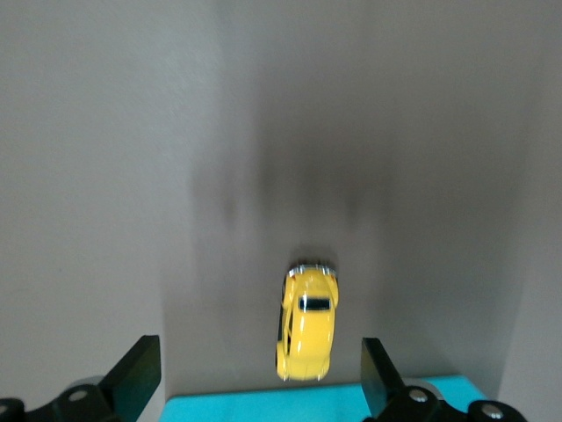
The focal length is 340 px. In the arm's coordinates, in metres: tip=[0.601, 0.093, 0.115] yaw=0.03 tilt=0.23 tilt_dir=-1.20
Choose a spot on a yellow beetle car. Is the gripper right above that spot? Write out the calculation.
Yellow beetle car: pixel (307, 324)
Where the gripper would land: (259, 246)
Error right in the image ~ 0.035 m
Error up in the image ~ -0.054 m
Image right, in the arm's axes = (cos(yaw), sin(yaw)) = (cos(0.03), sin(0.03)) = (1.000, 0.030)
Image up, in the arm's axes = (-sin(yaw), cos(yaw)) = (-0.030, 1.000)
Move = error right * image right + error up * image up = 0.035 * (1.000, 0.030) + (-0.054) * (-0.030, 1.000) = (0.037, -0.053) m
New position = tip + move = (0.601, 0.093) + (0.037, -0.053) = (0.638, 0.040) m
Distance to move = sqrt(0.037**2 + (-0.053)**2) = 0.065 m
Lined up (within 0.02 m)? 0.065 >= 0.02, so no
